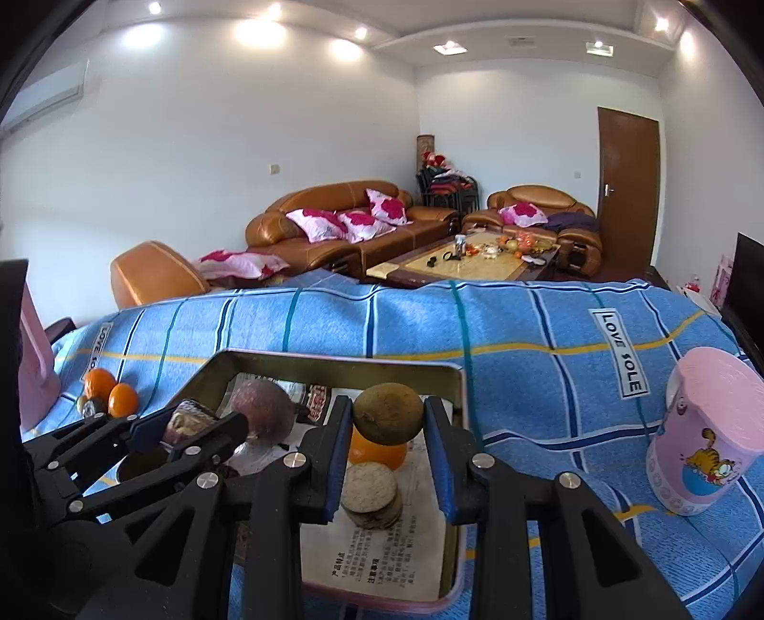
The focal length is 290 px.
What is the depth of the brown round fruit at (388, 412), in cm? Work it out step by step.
Actual size ≈ 2.5 cm
Edges: (388, 383), (388, 445)
Size in pixels = 445 − 383 = 62 px
Depth = focal length × actual size / size in pixels = 290 × 2.5 / 62 = 11.7 cm
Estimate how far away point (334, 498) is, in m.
0.07
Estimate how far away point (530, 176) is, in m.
3.10
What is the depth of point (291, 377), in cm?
22.6
